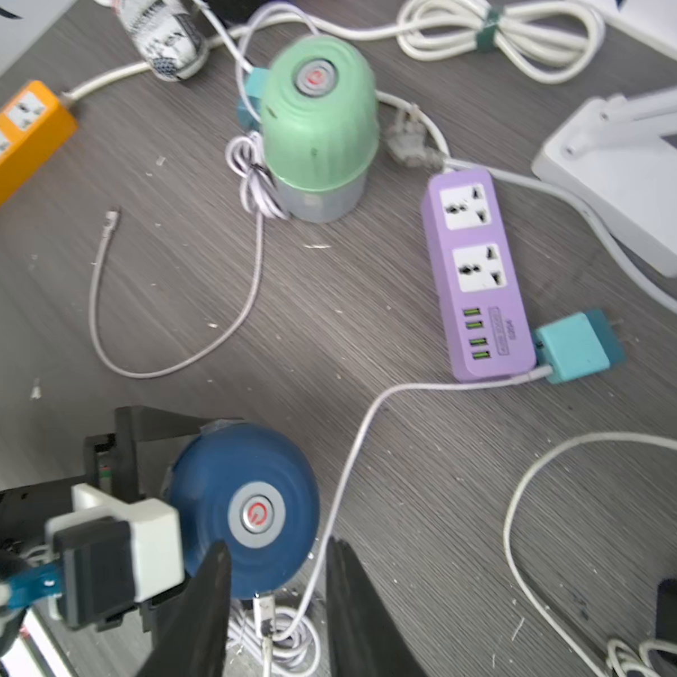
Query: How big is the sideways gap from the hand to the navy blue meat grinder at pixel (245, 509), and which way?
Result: 24 millimeters to the left
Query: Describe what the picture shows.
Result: A robot gripper is over a grey wood-look surface scattered with power strips, cables, adapters and two round-topped appliances.
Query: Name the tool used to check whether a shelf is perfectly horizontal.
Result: A spirit level
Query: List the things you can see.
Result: A purple power strip, an orange power strip, a mint green appliance, a navy blue appliance, teal adapters, white cables and a black gripper.
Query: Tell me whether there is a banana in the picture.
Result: No
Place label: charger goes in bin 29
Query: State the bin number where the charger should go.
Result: Bin 29
